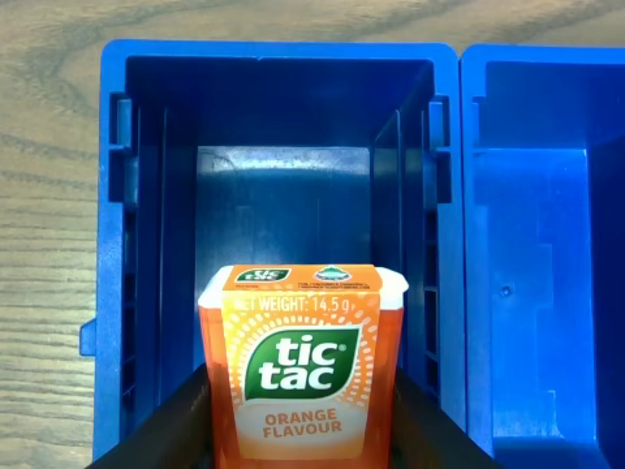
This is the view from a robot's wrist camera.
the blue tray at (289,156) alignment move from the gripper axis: Left by 1.0 cm, up by 2.0 cm.
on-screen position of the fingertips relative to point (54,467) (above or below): Above.
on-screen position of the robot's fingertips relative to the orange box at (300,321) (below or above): Below.
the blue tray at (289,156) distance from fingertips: 12.1 cm.
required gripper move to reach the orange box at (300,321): Right by 0.2 cm, up by 2.9 cm, back by 1.1 cm.
